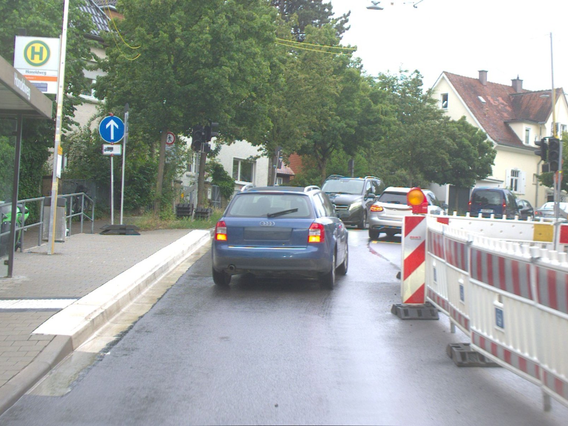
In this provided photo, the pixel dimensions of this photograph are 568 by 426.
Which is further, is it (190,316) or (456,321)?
(190,316)

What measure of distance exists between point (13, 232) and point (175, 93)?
14.2 meters

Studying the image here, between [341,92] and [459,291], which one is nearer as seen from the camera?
[459,291]

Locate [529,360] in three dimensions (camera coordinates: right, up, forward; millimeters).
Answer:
(1760, -1049, 8713)

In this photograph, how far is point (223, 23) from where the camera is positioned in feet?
107

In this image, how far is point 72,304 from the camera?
1281 cm

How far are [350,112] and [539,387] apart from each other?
46156 mm

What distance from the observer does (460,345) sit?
1173 centimetres

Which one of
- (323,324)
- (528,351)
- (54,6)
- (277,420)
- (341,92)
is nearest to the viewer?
(277,420)

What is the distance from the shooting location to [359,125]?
53846mm

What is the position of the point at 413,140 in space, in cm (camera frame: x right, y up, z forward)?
(708, 393, 6665)

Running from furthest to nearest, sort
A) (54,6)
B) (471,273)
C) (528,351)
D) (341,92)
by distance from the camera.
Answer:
1. (341,92)
2. (54,6)
3. (471,273)
4. (528,351)

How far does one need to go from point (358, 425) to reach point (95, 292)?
22.1ft

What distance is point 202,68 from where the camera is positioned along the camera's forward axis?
33.4m

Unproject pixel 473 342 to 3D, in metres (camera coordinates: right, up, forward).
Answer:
(1.86, -1.26, 11.95)

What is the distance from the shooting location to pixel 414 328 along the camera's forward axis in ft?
43.5

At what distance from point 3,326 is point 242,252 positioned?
538 cm

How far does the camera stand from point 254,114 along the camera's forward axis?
40305 mm

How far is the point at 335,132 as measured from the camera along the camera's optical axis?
183 ft

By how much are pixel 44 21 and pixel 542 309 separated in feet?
82.8

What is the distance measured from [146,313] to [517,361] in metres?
5.84

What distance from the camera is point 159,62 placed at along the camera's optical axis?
32.6 metres

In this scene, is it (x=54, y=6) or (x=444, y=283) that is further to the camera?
(x=54, y=6)
